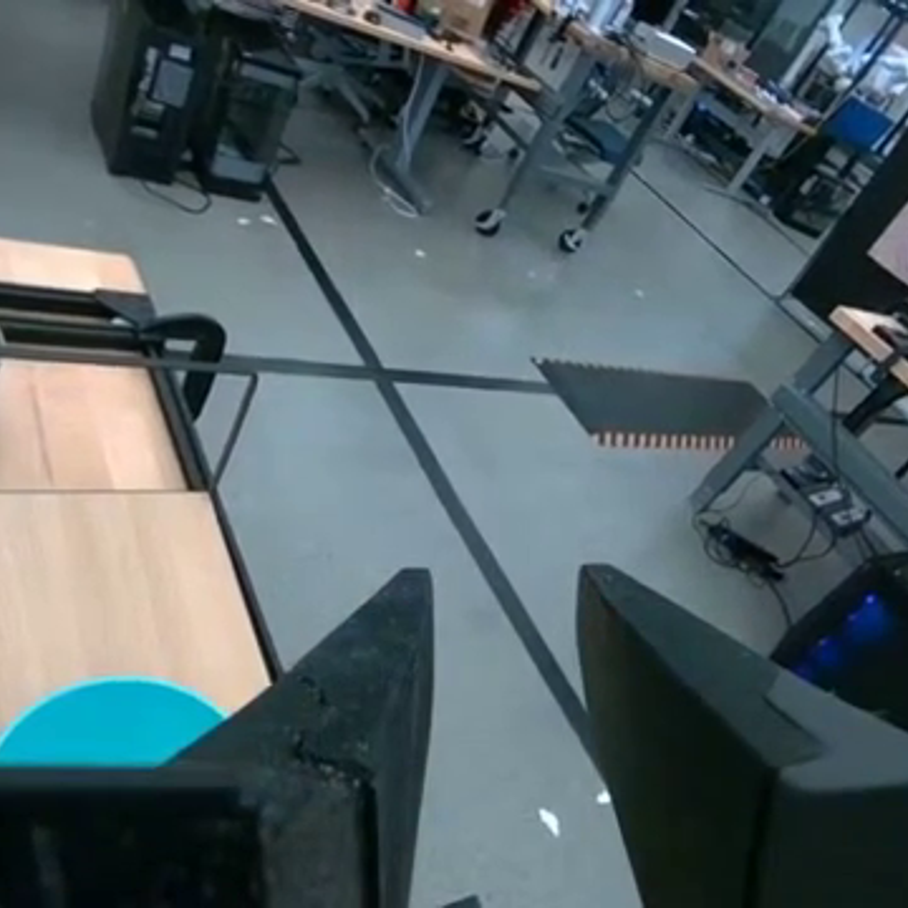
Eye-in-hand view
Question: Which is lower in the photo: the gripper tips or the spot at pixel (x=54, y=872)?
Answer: The spot at pixel (x=54, y=872)

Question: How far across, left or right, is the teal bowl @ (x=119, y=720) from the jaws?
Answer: Left: 7.3 inches

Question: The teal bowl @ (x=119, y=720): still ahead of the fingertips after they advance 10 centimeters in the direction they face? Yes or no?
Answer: Yes

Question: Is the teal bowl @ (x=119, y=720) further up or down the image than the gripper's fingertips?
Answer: Down

